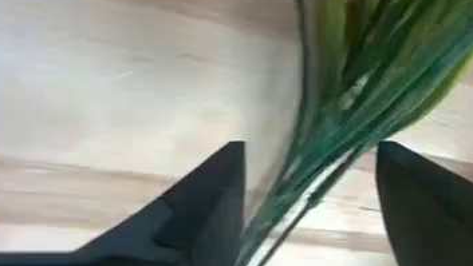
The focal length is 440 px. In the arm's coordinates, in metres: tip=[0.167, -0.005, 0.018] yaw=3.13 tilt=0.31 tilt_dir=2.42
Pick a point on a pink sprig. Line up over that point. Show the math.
Pink sprig: at (391, 54)
Where the gripper would land: (287, 90)
Error right in the image ≈ 0.030 m
Error up in the image ≈ 0.014 m
Image right, in the arm's axes = (cos(yaw), sin(yaw)) = (cos(3.13), sin(3.13)) = (-1.000, 0.012)
Image up, in the arm's axes = (-sin(yaw), cos(yaw)) = (-0.012, -1.000)
Move = error right · image right + error up · image up = 0.030 · (-1.000, 0.012) + 0.014 · (-0.012, -1.000) = (-0.030, -0.014) m
Target = tip + move = (0.167, -0.005) + (-0.030, -0.014) = (0.137, -0.019) m
Length of the move = √((-0.030)² + (-0.014)²) = 0.033 m
Lined up to begin with (within 0.02 m)? 0.033 ≥ 0.02, so no
